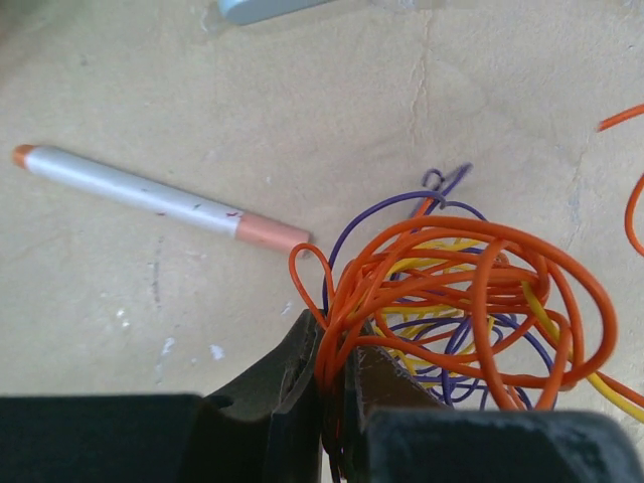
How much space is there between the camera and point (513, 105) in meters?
0.204

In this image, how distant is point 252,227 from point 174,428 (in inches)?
6.40

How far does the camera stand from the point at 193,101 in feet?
0.642

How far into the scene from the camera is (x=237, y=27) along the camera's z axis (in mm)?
195

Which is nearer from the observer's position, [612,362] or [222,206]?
[222,206]

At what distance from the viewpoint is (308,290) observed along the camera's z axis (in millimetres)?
203

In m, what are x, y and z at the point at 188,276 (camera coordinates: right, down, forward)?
(-0.059, 0.016, 0.199)

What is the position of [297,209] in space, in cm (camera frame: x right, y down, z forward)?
(-1.1, -1.5, 20.1)

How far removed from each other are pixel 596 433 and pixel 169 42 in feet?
0.691

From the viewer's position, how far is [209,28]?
0.638 feet

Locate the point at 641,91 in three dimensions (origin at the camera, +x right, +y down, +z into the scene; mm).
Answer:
(164, -77, 207)

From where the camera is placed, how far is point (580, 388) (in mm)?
214

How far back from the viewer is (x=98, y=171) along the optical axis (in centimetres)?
19.2

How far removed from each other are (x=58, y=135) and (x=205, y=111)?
0.062m

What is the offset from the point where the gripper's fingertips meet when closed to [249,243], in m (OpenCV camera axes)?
(-0.038, -0.026, 0.051)

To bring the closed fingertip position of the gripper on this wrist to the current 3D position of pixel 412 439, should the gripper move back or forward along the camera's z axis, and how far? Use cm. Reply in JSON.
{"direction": "back", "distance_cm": 11.8}

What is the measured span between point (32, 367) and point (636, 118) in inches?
12.21

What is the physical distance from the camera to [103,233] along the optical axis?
19.6cm

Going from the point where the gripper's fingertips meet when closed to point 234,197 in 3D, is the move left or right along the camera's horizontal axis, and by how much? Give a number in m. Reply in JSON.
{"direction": "left", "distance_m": 0.044}

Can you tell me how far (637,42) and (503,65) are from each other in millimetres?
74

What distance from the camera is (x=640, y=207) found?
210 mm

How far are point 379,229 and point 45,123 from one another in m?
0.151

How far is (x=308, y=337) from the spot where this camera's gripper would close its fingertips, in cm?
3.7
